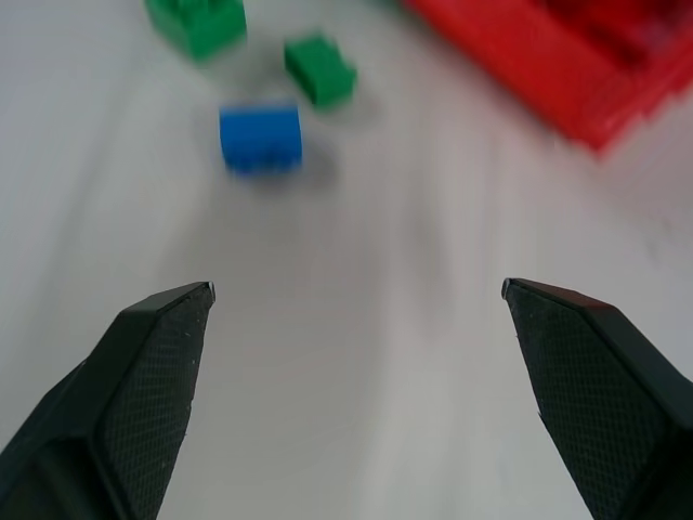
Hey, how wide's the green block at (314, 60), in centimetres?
2.2 centimetres

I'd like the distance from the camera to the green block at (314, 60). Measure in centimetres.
18.6 centimetres

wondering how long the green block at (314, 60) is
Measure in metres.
0.032 metres

